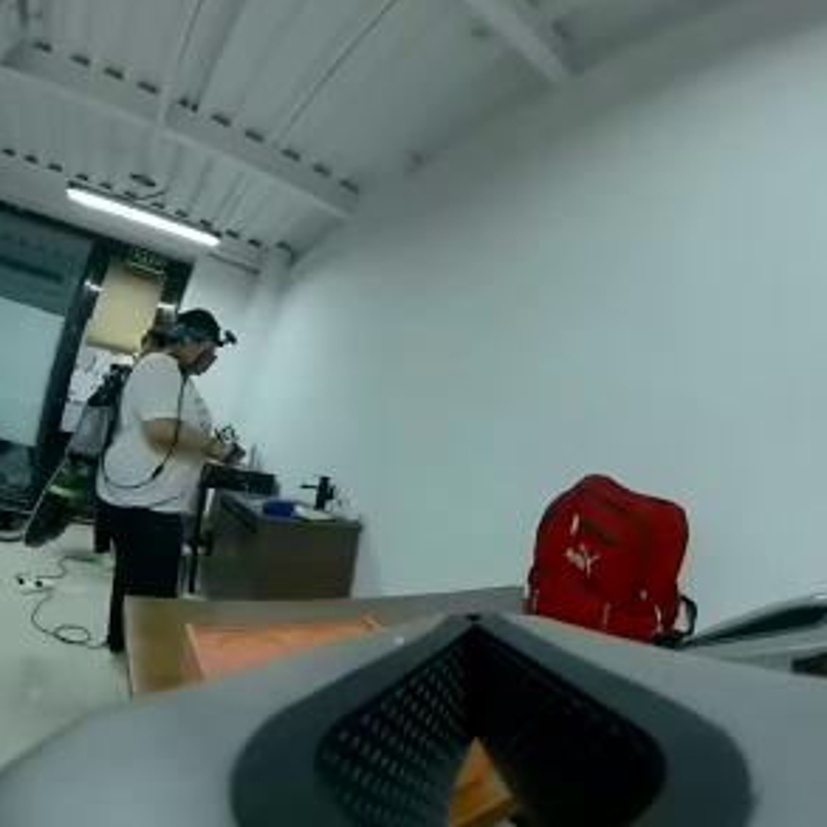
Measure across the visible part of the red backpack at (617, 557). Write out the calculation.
Real size ≈ 29.8 cm
Edges: (538, 538), (678, 573)
Size in pixels = sqrt((678 - 538)^2 + (573 - 538)^2) = 144 px
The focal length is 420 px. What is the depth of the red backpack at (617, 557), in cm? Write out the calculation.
Distance = focal length * real size / size in pixels = 420 * 29.8 / 144 = 86.9 cm
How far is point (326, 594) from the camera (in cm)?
169.5
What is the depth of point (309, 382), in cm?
248.6
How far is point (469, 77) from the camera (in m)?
1.730
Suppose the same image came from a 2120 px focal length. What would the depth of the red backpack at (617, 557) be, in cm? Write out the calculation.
Distance = focal length * real size / size in pixels = 2120 * 29.8 / 144 = 438.7 cm
